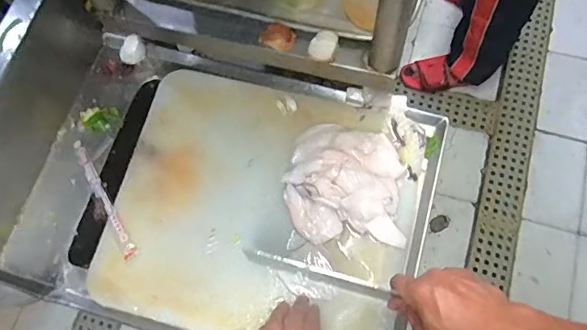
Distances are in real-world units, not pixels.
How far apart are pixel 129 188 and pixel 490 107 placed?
120.0cm

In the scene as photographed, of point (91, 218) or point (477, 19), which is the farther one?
point (477, 19)

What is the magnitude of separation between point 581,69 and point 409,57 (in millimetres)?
544

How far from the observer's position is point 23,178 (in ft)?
2.234

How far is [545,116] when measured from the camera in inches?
57.72

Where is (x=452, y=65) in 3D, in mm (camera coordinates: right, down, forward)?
(489, -307, 1428)

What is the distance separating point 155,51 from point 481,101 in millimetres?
1098

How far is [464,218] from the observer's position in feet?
4.447

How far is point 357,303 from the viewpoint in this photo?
22.53 inches

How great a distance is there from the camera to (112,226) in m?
0.616

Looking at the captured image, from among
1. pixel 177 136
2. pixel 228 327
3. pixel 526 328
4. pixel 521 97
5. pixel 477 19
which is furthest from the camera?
pixel 521 97

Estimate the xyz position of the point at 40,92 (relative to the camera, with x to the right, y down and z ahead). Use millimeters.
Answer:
(-374, -107, 686)

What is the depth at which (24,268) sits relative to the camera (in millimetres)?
631

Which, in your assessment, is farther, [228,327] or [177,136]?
[177,136]

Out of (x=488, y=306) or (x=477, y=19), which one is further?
(x=477, y=19)

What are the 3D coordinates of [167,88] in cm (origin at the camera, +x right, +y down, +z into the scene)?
(-18.1, -11.0, 66.8)

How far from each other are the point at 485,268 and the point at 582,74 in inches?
28.32

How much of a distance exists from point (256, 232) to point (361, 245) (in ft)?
0.454

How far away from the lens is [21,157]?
0.675 m

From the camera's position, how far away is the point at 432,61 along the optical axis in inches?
56.74

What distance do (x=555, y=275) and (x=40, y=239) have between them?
129.2 cm

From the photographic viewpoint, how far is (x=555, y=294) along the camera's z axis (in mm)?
1281

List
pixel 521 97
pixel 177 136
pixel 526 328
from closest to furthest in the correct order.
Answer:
pixel 526 328 → pixel 177 136 → pixel 521 97
